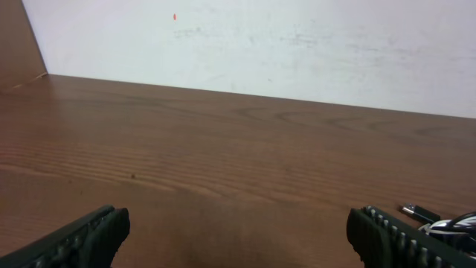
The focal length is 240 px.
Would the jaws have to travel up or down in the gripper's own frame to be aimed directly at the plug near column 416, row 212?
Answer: down
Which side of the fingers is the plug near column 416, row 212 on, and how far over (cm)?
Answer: 23.3 cm to the right
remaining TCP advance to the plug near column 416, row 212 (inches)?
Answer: 6.6 in
